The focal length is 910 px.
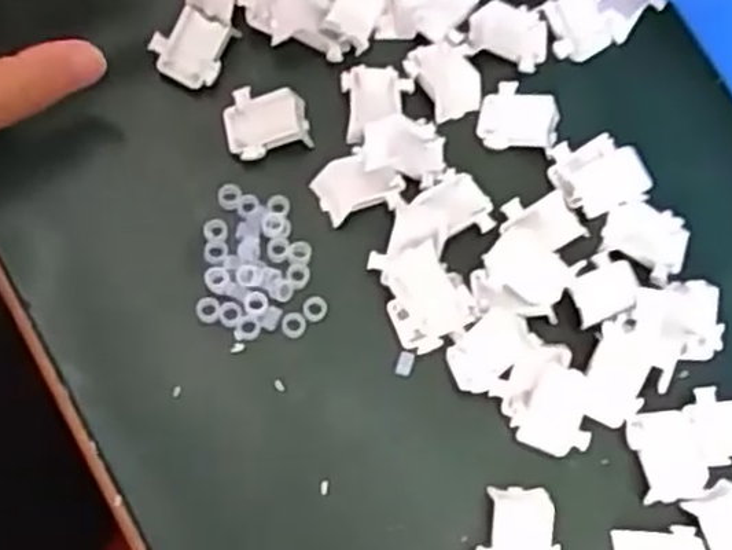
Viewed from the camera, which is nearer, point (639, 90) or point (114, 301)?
point (114, 301)

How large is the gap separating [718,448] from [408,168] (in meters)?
0.163

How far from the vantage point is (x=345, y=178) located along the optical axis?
1.200ft

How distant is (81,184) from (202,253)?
0.060 m

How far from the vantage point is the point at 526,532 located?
12.90 inches

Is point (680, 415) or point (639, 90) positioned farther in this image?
point (639, 90)

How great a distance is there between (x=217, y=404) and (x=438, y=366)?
0.278 ft

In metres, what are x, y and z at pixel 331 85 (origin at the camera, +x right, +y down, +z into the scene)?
(-0.014, -0.079, 0.381)

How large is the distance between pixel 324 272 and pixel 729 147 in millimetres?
186

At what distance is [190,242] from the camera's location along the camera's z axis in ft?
1.175

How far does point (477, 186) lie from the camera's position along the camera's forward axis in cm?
37.1

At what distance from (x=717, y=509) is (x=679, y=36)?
20.7cm

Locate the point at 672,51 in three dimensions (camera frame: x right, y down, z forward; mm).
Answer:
(137, -100, 407)

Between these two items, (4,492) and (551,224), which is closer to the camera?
(551,224)

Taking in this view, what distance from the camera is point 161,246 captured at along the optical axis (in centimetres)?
35.8

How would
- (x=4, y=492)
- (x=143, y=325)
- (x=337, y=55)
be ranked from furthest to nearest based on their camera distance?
1. (x=4, y=492)
2. (x=337, y=55)
3. (x=143, y=325)

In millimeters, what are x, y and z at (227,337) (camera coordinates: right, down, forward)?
(-53, 24, 349)

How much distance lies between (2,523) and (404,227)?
329 millimetres

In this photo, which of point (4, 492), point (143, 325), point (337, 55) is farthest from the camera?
point (4, 492)

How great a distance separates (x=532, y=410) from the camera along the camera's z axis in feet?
1.136

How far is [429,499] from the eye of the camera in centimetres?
33.7

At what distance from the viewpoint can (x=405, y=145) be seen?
36.8 cm

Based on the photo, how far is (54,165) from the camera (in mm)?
371
